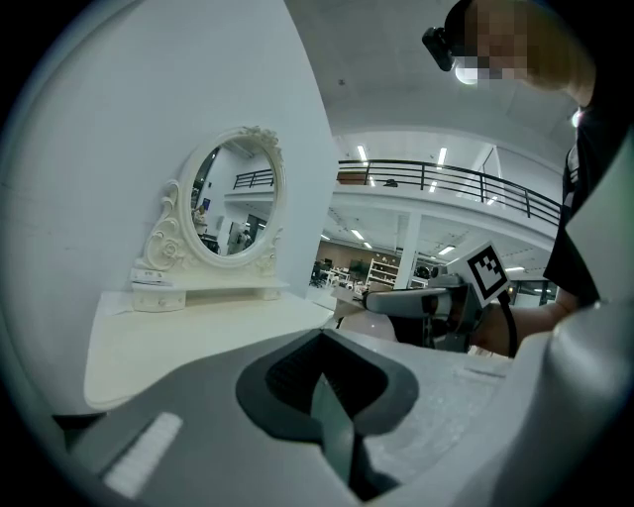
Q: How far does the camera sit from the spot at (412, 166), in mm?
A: 2893 mm
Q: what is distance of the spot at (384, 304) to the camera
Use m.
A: 0.164 m
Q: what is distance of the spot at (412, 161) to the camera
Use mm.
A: 2817 mm
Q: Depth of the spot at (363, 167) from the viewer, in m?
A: 3.329 m
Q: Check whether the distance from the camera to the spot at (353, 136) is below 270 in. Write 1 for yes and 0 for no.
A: 1
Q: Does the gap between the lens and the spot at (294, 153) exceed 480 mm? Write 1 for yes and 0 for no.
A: 1
